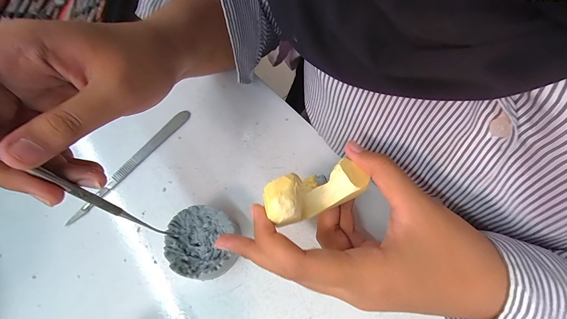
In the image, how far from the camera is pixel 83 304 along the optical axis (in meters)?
0.20

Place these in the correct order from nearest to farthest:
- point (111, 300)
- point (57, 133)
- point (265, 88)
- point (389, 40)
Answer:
point (57, 133) → point (389, 40) → point (111, 300) → point (265, 88)

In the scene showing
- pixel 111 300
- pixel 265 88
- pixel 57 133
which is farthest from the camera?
pixel 265 88

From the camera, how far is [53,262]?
210mm

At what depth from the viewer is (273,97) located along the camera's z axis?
276mm

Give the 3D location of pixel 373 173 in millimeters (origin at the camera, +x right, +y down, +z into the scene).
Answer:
(55, 9, 162)

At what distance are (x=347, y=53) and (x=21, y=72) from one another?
0.537 feet

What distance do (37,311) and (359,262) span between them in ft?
0.79

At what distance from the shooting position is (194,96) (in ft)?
0.91

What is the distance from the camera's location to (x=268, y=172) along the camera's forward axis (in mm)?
241

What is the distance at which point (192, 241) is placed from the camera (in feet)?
0.67

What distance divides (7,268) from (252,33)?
0.932 ft

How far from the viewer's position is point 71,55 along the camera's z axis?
0.422 feet

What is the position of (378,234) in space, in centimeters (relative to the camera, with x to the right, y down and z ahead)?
(7.5, 5.9, 21.1)

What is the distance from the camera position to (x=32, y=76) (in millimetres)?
124

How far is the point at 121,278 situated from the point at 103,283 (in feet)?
0.05

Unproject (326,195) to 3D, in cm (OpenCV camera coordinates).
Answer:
(2.8, 2.3, 17.1)

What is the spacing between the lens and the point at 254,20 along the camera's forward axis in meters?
0.25

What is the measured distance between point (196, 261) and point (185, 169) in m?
0.09

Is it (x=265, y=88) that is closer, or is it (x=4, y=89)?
(x=4, y=89)

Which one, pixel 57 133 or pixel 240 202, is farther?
pixel 240 202

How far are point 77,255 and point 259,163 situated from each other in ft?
0.53

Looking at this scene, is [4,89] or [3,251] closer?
[4,89]
